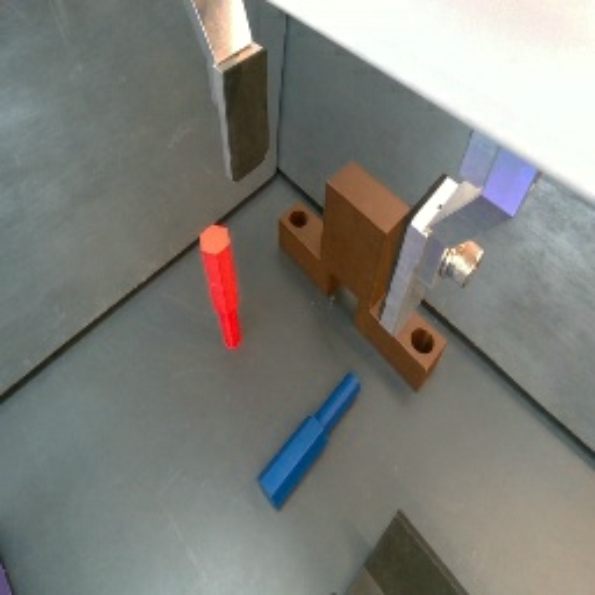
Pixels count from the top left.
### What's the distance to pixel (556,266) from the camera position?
I'd say 29.6 centimetres.

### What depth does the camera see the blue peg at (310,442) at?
Roughly 27.3 centimetres from the viewpoint.

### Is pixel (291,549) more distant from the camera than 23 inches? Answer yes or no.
No

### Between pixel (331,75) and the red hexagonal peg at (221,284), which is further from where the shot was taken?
Pixel (331,75) is more distant.

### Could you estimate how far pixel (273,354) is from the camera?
About 33.2 centimetres.

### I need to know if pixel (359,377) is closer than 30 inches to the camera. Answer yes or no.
Yes

